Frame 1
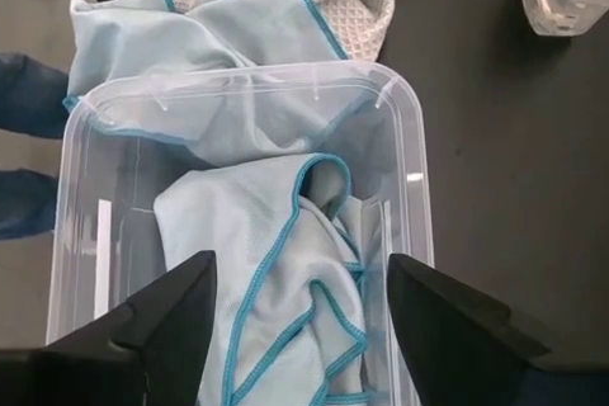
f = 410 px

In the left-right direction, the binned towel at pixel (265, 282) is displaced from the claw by 0.4 inches left.
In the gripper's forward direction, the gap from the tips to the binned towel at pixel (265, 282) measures 4.7 inches.
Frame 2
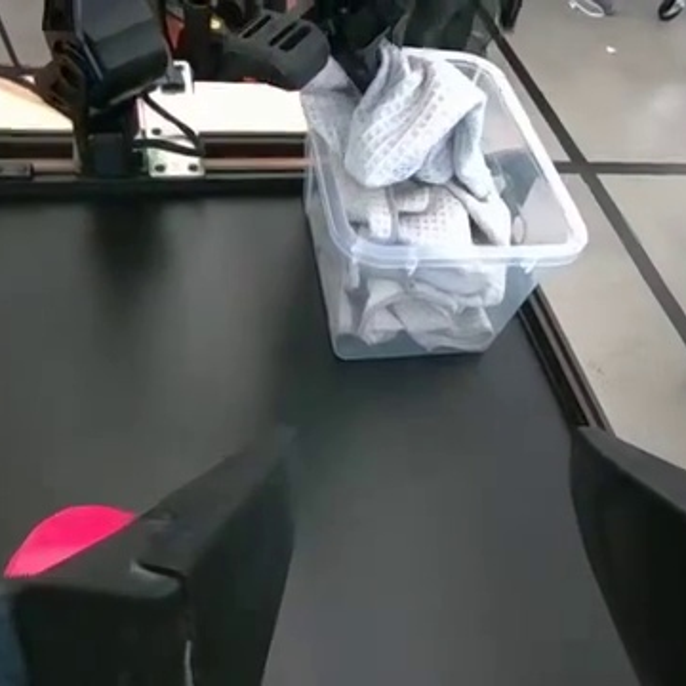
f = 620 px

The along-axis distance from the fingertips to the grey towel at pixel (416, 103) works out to 13.2 inches.
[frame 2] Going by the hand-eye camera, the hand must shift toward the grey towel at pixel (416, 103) up.
